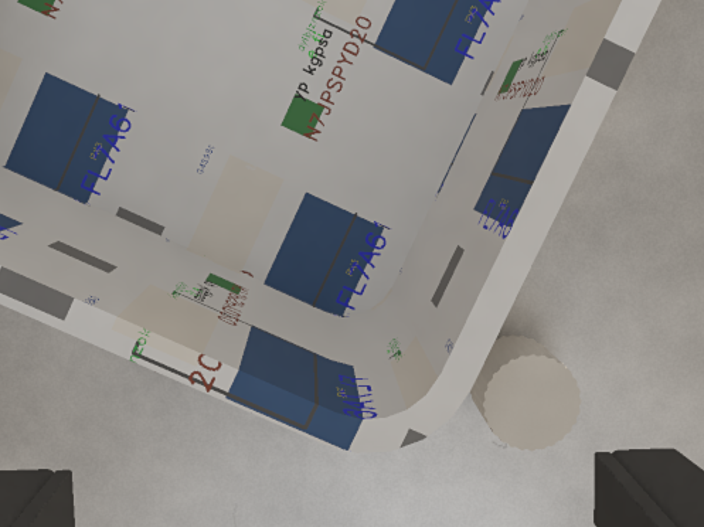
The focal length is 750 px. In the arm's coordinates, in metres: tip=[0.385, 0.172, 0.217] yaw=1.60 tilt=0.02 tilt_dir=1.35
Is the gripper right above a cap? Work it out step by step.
Cap: pixel (526, 394)
Going straight down, the gripper lands at: (320, 287)
Gap right in the image ≈ 0.058 m
Gap up in the image ≈ -0.030 m
Image right, in the arm's axes = (cos(yaw), sin(yaw)) = (cos(1.60), sin(1.60)) = (-0.029, 1.000)
Image up, in the arm's axes = (-sin(yaw), cos(yaw)) = (-1.000, -0.029)
Move = gap right × image right + gap up × image up = 0.058 × (-0.029, 1.000) + (-0.030) × (-1.000, -0.029) = (0.028, 0.059) m
Goal = tip + move = (0.385, 0.172) + (0.028, 0.059) = (0.413, 0.231) m
Length of the move = √(0.028² + 0.059²) = 0.065 m
Lined up (within 0.02 m)? 0.065 ≥ 0.02, so no
